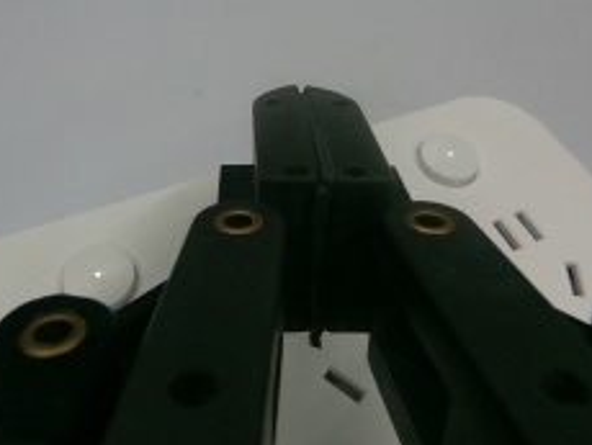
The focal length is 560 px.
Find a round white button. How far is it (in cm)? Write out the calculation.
Position in the image: (449, 158)
Edges: (418, 160), (477, 160)
Size in the image = 477 − 418 = 59 px
True size ≈ 1.5 cm
Depth = focal length × true size / size in the image = 560 × 1.5 / 59 = 14.2 cm
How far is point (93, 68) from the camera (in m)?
0.198
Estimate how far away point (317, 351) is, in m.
0.105
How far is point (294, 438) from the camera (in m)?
0.097
